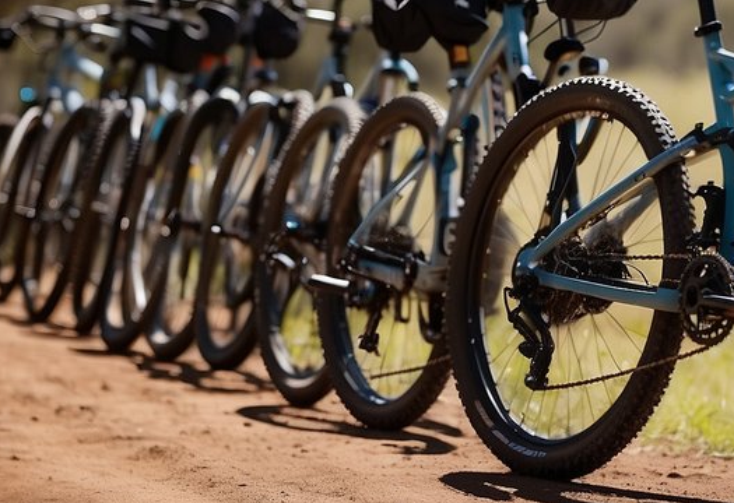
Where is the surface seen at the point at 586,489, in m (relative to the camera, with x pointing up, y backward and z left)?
(-0.64, -4.69, -0.59)

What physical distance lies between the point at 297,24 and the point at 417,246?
87.2 inches

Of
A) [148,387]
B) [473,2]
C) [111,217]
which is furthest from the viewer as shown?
[111,217]

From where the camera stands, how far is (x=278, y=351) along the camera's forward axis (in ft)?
22.0

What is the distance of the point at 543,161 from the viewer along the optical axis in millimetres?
5128

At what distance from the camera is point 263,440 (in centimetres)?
557

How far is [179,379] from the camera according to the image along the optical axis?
7.25 m

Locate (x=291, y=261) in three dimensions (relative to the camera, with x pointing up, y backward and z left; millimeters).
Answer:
(-38, -6549, 280)

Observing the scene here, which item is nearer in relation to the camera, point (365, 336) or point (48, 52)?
point (365, 336)

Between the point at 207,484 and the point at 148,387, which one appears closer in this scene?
the point at 207,484

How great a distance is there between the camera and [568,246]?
16.1 ft

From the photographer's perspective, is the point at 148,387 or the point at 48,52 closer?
the point at 148,387

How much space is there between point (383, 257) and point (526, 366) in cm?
61

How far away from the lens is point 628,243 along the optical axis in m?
4.78

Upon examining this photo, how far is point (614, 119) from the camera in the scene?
15.8ft

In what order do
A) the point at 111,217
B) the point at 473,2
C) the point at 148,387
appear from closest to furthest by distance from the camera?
the point at 473,2 → the point at 148,387 → the point at 111,217

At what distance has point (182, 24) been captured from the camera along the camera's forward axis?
8448mm

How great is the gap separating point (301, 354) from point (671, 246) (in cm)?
328

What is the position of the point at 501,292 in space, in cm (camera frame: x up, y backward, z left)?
(-13, -538, -42)

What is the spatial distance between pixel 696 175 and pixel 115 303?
4071 mm

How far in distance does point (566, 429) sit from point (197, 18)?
13.8 feet

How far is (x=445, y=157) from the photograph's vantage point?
18.9 ft

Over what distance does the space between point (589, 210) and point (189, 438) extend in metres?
1.61
